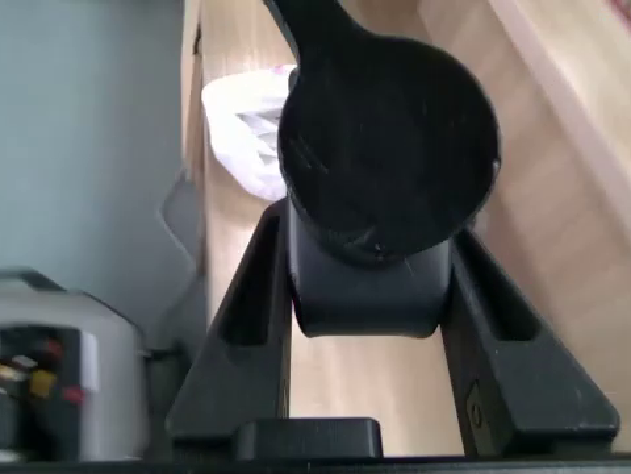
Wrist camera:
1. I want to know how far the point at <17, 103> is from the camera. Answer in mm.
It's roughly 1336 mm from the lens.
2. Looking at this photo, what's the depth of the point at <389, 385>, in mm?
Approximately 480 mm.
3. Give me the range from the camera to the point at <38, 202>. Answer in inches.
The camera is 47.1 in from the point at <38, 202>.
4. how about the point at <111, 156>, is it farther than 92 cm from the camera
Yes
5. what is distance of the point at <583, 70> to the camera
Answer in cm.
The camera is 44.8 cm from the point at <583, 70>.
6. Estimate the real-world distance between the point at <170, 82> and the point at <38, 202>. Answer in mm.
Estimated: 672 mm.
